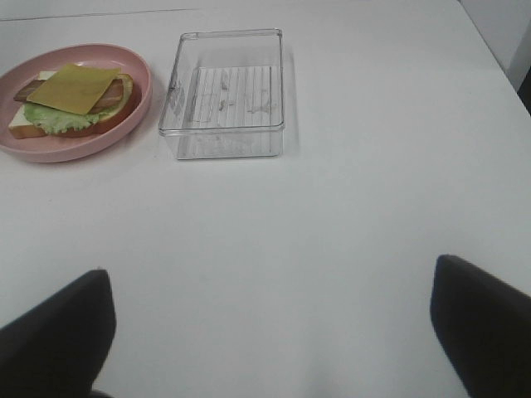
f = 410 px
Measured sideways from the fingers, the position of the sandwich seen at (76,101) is 8.1 in left.
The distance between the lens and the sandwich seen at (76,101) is 18.6 in.
